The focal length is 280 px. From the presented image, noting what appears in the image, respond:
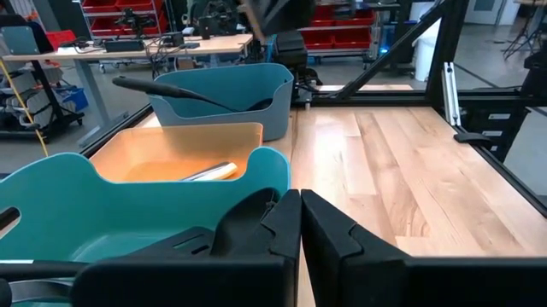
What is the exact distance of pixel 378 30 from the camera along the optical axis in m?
3.608

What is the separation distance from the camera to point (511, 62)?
11.769ft

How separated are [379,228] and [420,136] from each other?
0.296 metres

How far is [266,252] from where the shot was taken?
0.060 metres

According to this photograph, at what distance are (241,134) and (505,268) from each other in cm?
47.1

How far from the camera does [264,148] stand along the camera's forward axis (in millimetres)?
296

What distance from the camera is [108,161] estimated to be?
44.8 centimetres

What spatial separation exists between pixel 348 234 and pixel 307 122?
598 mm

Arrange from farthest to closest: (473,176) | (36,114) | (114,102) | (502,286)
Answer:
1. (114,102)
2. (36,114)
3. (473,176)
4. (502,286)

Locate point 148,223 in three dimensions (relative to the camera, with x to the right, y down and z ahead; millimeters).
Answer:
(-163, 86, 351)

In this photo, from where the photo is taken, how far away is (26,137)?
8.915 feet

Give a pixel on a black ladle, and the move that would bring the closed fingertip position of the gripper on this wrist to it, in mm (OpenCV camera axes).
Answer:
[171, 92], offset (-202, -137, 398)

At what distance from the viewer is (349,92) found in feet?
2.367

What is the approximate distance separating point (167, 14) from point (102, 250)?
4675mm

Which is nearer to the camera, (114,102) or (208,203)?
(208,203)

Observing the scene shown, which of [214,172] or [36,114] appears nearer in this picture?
[214,172]

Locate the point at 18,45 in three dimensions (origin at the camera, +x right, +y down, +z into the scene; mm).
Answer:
(-1980, -853, 2110)

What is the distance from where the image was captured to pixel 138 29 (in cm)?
255.2
